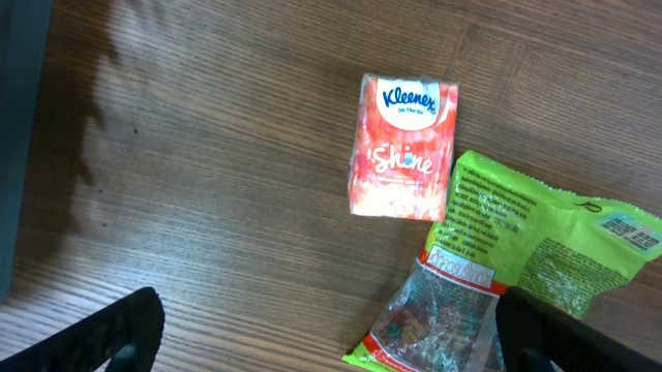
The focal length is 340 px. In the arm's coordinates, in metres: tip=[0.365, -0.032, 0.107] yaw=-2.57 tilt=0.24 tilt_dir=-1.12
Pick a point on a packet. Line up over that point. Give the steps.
Packet: pixel (408, 106)
Where the gripper would land: (324, 198)
Offset right in the picture ≈ 0.042 m
Offset up in the picture ≈ 0.058 m
Picture right, in the arm's axes = (cos(yaw), sin(yaw)) = (cos(-2.57), sin(-2.57)) = (-0.841, -0.541)
Picture up, in the arm's axes = (-sin(yaw), cos(yaw)) = (0.541, -0.841)
Move = offset right × picture right + offset up × picture up = 0.042 × (-0.841, -0.541) + 0.058 × (0.541, -0.841) = (-0.004, -0.072) m
New position = tip + move = (0.365, -0.032) + (-0.004, -0.072) = (0.361, -0.104) m
Distance to move = √((-0.004)² + (-0.072)²) = 0.072 m
Already lined up (within 0.02 m)? 0.072 ≥ 0.02, so no
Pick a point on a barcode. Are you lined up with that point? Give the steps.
Barcode: pixel (617, 226)
Where the gripper would land: (324, 198)
Offset right in the picture ≈ 0.179 m
Offset up in the picture ≈ -0.012 m
Picture right, in the arm's axes = (cos(yaw), sin(yaw)) = (cos(-2.57), sin(-2.57)) = (-0.841, -0.541)
Picture up, in the arm's axes = (-sin(yaw), cos(yaw)) = (0.541, -0.841)
Move = offset right × picture right + offset up × picture up = 0.179 × (-0.841, -0.541) + (-0.012) × (0.541, -0.841) = (-0.157, -0.087) m
New position = tip + move = (0.365, -0.032) + (-0.157, -0.087) = (0.208, -0.119) m
Distance to move = √((-0.157)² + (-0.087)²) = 0.179 m
Lined up (within 0.02 m)? 0.179 ≥ 0.02, so no
